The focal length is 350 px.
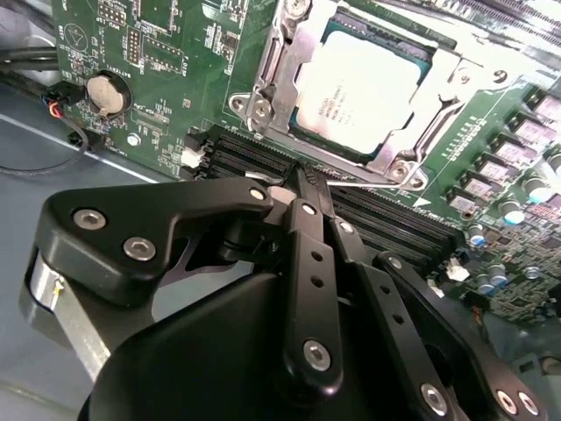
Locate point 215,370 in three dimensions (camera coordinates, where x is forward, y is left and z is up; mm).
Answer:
(62, 11, -29)

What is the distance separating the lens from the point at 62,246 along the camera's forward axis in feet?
0.22

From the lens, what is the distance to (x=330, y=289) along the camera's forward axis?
0.09 m

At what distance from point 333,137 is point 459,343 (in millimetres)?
97

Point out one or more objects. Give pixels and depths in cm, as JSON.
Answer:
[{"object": "small flat square cpu", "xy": [358, 90], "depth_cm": 14.2}]

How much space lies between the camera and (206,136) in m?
0.17

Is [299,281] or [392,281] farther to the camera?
[392,281]

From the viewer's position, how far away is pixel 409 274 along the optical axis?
0.12 m

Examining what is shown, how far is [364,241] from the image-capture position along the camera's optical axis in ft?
0.66

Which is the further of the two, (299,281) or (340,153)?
(340,153)

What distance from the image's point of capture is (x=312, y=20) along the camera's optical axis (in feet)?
0.43

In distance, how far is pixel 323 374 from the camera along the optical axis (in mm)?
62

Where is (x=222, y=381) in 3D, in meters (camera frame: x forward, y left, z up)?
(0.060, 0.010, -0.030)

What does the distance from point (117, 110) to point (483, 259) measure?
0.21 meters

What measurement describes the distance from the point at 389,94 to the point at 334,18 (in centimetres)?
3.6

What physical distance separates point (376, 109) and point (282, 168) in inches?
2.26

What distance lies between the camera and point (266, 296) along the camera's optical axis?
0.08 meters

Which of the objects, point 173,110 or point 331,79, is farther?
point 173,110
